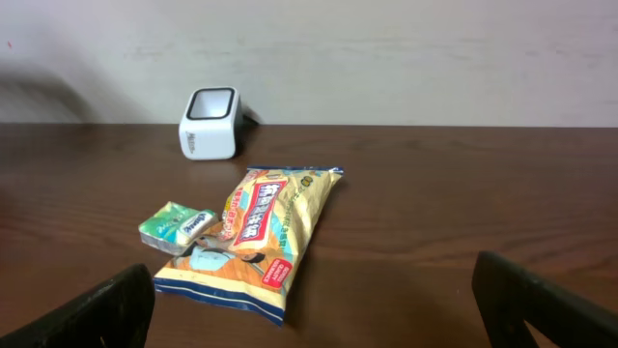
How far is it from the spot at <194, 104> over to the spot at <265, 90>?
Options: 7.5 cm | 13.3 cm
13.3 cm
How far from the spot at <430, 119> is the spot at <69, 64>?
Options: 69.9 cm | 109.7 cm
69.9 cm
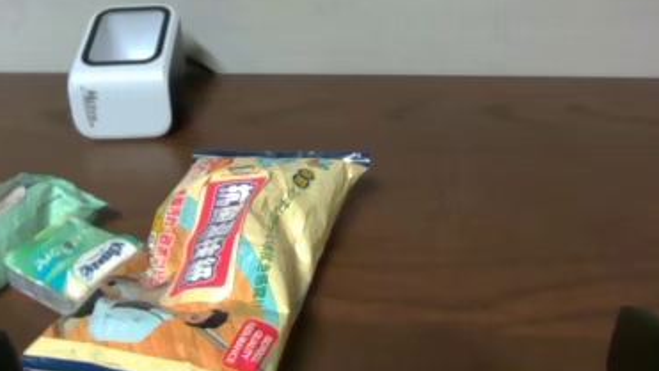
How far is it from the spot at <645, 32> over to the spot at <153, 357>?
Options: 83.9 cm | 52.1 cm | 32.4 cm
52.1 cm
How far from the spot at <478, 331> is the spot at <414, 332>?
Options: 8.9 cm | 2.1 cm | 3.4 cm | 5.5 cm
3.4 cm
